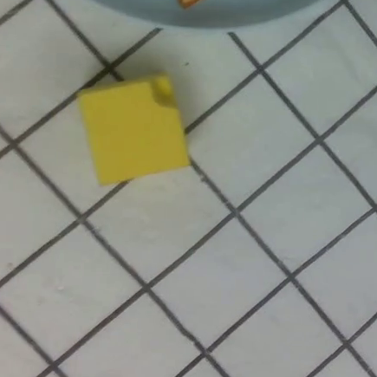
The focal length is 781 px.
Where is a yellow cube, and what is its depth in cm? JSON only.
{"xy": [133, 129], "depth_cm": 29.4}
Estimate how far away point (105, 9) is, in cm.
30.3
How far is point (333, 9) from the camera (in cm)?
34.3
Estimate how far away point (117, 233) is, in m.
0.327
